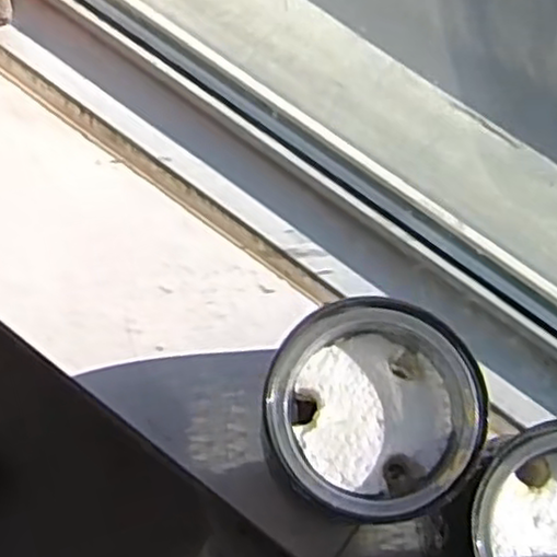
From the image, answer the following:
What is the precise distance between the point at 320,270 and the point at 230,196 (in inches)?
3.01

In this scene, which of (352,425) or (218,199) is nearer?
(352,425)

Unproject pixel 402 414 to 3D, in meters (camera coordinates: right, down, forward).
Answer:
(0.060, 0.066, 0.391)

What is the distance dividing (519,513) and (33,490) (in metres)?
0.844

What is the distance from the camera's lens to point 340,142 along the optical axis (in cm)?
51.1

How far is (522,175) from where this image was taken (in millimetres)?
573

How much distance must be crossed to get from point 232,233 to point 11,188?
0.150 metres

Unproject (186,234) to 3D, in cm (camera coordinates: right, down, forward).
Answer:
(-6.0, -2.8, 52.3)

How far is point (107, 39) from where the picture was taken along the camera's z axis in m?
0.542

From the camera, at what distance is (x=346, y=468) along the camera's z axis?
1.263 ft

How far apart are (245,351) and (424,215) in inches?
5.45

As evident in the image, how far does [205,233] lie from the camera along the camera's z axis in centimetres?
52.3

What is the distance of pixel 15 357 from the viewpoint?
41.92 inches

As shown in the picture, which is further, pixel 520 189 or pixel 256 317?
pixel 520 189

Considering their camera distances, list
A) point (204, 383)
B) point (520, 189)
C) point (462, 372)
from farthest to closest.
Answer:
point (520, 189) → point (204, 383) → point (462, 372)

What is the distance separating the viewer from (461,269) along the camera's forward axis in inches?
19.32

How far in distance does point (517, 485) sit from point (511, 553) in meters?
0.032

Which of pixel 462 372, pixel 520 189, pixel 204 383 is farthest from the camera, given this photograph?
pixel 520 189

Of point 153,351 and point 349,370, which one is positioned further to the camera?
point 153,351

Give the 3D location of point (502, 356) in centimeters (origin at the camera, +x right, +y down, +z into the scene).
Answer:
(13.7, 4.8, 49.7)

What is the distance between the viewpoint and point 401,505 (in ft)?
1.204

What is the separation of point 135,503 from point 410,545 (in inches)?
25.69

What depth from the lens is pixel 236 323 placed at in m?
0.507
